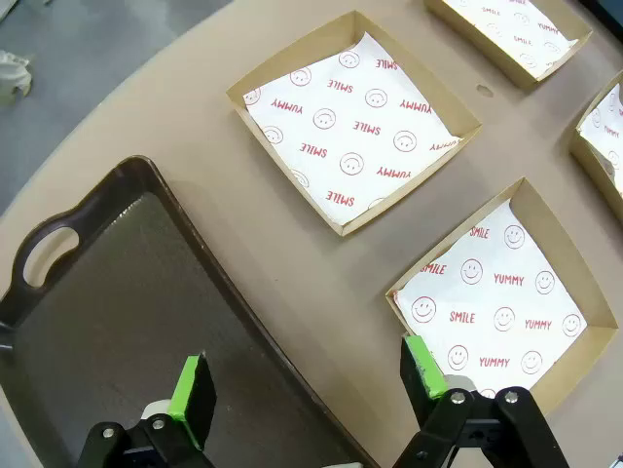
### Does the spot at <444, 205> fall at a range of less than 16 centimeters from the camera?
No

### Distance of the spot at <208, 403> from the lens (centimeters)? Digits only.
11.9

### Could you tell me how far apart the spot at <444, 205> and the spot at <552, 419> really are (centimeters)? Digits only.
20.0

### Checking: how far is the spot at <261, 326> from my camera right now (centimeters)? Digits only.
22.4

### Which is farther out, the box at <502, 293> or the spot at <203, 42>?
spot at <203, 42>

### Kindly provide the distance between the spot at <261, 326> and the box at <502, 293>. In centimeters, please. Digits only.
17.6

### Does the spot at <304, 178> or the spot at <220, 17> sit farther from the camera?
spot at <220, 17>

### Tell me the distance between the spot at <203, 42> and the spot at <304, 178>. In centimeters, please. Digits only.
18.0

